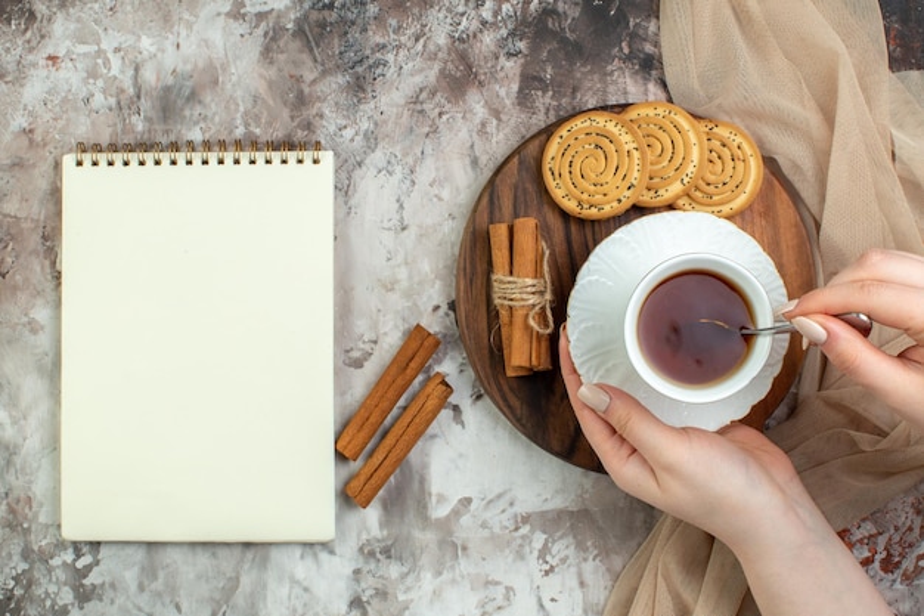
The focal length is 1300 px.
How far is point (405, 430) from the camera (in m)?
0.812
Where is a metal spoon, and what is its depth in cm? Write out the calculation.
Location: (788, 327)
Opposite edges: (701, 322), (871, 322)
Span in pixels = 871 - 701 = 170 px
True span ≈ 8.4 cm
Distance = focal length × true span / span in pixels = 1300 × 8.4 / 170 = 64.2 cm
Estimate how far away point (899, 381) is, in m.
0.643
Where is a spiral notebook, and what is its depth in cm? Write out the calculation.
Location: (197, 343)
Opposite edges: (197, 541), (200, 145)
Span in pixels = √((200 - 197)² + (541 - 145)²) = 396 px
True span ≈ 24.7 cm
Distance = focal length × true span / span in pixels = 1300 × 24.7 / 396 = 81.1 cm
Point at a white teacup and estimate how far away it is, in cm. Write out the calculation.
Location: (697, 319)
Opposite edges: (672, 398), (725, 257)
Span in pixels = √((725 - 672)² + (398 - 257)²) = 151 px
True span ≈ 7.7 cm
Distance = focal length × true span / span in pixels = 1300 × 7.7 / 151 = 66.3 cm
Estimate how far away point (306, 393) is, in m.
0.812
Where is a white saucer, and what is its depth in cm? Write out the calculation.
Location: (616, 291)
Opposite edges: (642, 217), (687, 424)
Span in pixels = √((687 - 642)² + (424 - 217)²) = 212 px
True span ≈ 11.4 cm
Distance = focal length × true span / span in pixels = 1300 × 11.4 / 212 = 69.9 cm
